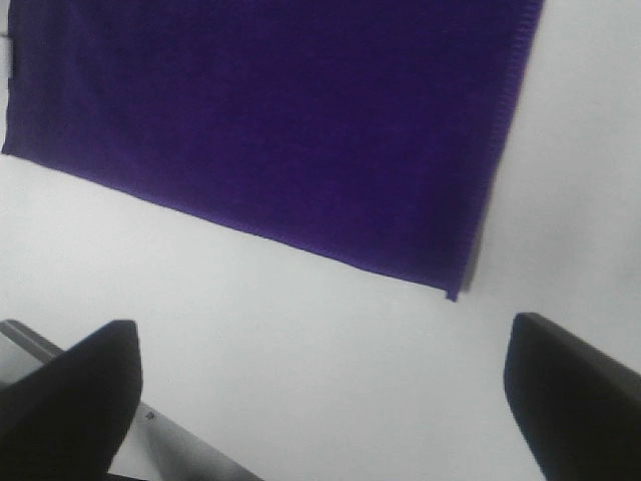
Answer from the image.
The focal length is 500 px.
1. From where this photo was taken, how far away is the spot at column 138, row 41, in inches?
10.2
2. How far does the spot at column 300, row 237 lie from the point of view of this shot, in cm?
23.6
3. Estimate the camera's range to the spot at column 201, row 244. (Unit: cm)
26.7
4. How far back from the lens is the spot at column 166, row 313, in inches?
11.4
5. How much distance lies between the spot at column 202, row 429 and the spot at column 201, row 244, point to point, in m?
0.113
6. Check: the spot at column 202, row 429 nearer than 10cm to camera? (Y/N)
N.
